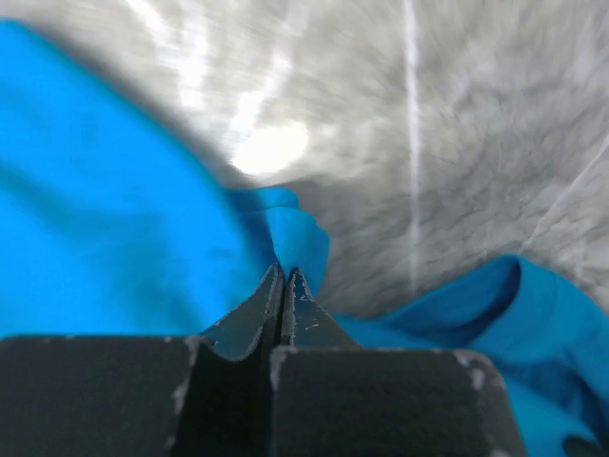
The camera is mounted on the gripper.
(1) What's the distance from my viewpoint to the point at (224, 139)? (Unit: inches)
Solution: 7.4
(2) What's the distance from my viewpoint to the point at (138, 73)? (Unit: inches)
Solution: 7.4
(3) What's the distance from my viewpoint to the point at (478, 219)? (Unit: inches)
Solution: 6.9
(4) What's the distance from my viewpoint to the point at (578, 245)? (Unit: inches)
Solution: 6.7
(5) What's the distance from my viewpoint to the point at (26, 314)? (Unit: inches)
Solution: 8.5
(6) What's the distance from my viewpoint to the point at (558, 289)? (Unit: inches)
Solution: 6.5
